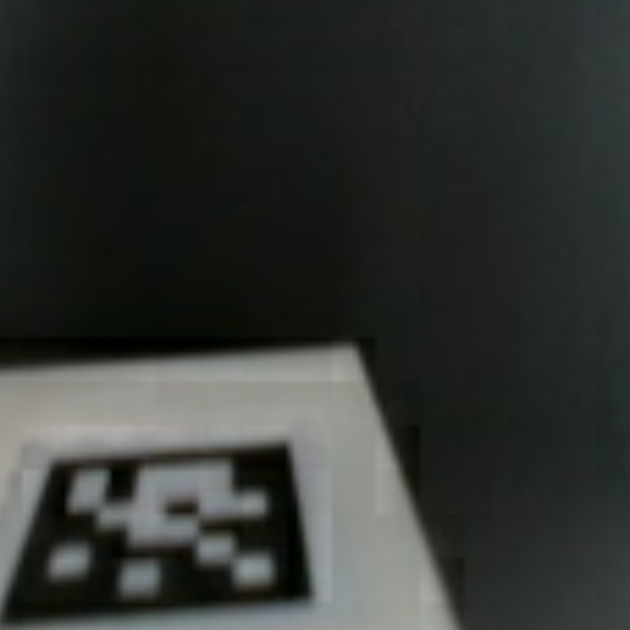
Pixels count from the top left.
Find the distance between point (312, 212) and the camera. [inches]
about 4 inches
How much distance separates the camera from point (118, 157)? [inches]
about 4 inches
Distance between point (118, 157) and point (549, 201) please
[inches]
about 2 inches
Please report the distance between the lens and point (555, 129). [inches]
about 4 inches
Give an estimate of the distance between point (555, 129) and point (312, 212). [inches]
about 1 inch
What depth would a depth sensor at the camera report for point (549, 201)? [inches]
about 4 inches
